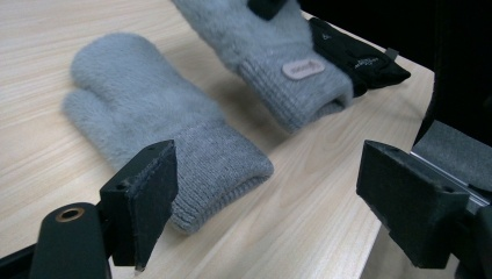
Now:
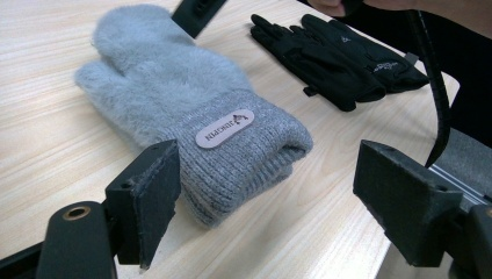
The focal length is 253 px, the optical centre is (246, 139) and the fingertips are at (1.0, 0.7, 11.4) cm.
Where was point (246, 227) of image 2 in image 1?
[228, 231]
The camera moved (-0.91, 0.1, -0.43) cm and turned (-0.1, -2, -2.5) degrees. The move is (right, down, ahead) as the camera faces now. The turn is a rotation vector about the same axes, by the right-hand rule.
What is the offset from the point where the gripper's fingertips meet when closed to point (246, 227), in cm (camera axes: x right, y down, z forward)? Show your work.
In image 1: (228, 231)
Lens distortion: small
Corrected for the turn = (228, 231) rotated by (0.1, 2, 2.5) degrees = (233, 230)
Shift in x = 233 - 246 = -13 px
Pixels from centre = 233 - 246 = -13 px
Depth = (focal length * move right - pixels from centre * move ahead) / shift = (253 * (-0.91) - (-13) * (-0.43)) / (-13) = (-230.23 - 5.59) / (-13) = -235.82 / (-13) = 18.1 cm
Right of the camera = (x - centre x) * depth / focal length = (246 - 246) * 18.1 / 253 = 0.0 cm
Down from the camera = (y - centre y) * depth / focal length = (227 - 139) * 18.1 / 253 = 6.3 cm
From the fingertips = (right, down, depth) - fingertips = (0.0, 6.3, 18.1) - (1.0, 0.7, 11.4) = (-1.0, 5.6, 6.7) cm
Between the fingers? no
